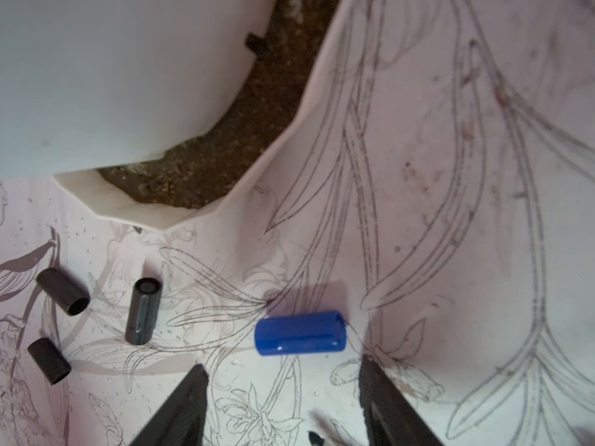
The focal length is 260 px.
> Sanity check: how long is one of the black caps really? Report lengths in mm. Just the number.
36
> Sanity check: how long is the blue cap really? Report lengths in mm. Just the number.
37
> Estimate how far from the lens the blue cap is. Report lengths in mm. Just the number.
101
